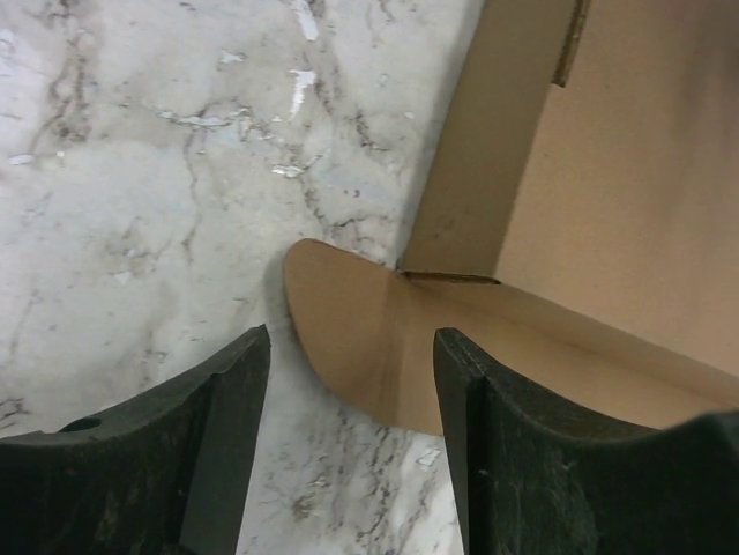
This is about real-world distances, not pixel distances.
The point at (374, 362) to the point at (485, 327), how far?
About 2.0 inches.
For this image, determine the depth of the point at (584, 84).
About 5.4 inches.
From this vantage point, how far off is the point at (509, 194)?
About 5.2 inches.
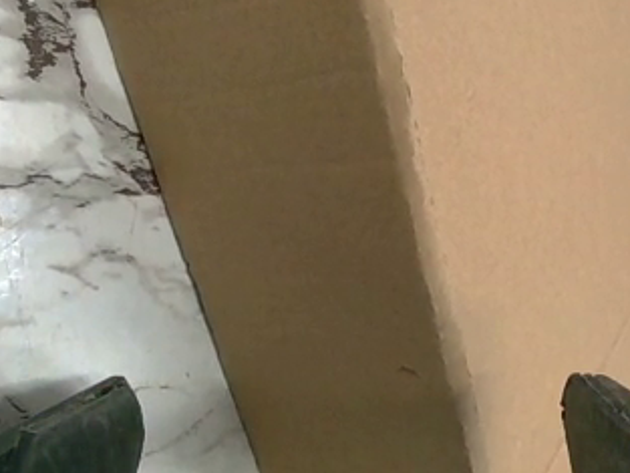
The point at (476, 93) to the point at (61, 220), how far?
About 3.3 inches.
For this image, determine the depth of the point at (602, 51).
About 9.0 inches.
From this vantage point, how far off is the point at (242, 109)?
About 5.9 inches.
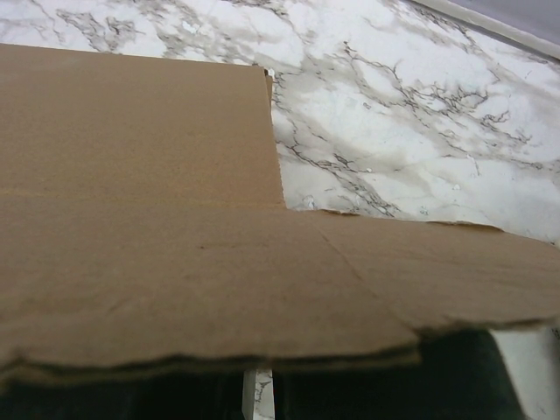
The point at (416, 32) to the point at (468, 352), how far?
About 15.1 inches.
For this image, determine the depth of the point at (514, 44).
About 14.0 inches.
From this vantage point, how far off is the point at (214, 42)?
About 12.1 inches.
